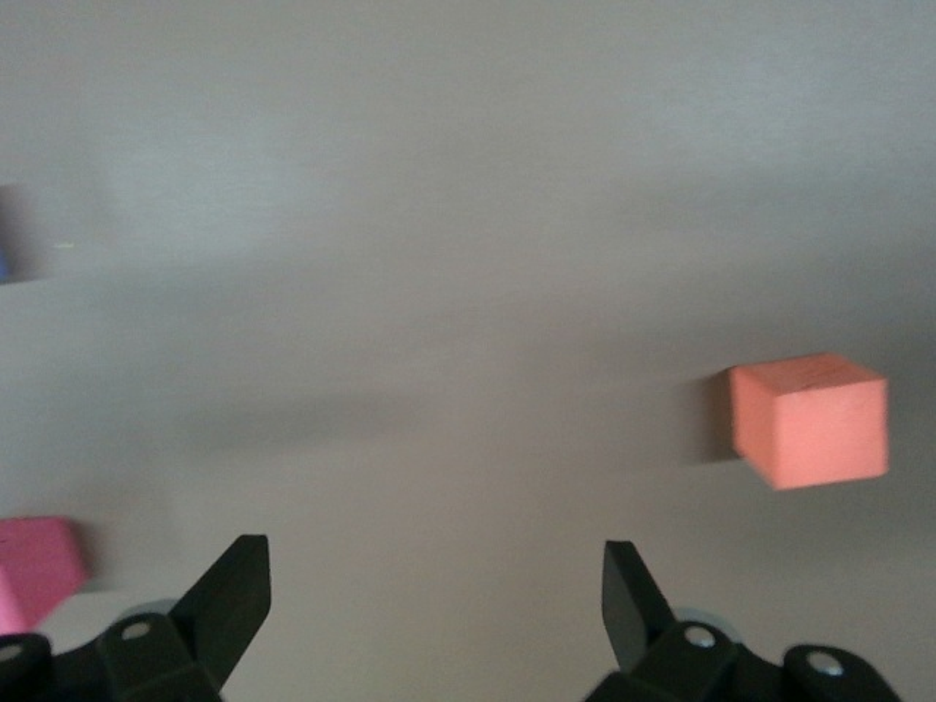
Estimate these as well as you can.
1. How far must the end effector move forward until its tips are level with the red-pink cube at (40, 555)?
23.1 cm.
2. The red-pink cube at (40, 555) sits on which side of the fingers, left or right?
Left.
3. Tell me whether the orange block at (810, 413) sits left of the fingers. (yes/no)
No.
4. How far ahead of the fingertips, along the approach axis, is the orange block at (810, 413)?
15.7 cm.
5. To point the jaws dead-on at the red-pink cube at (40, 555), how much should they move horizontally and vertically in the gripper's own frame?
30.1 cm to the left, 10.0 cm down.
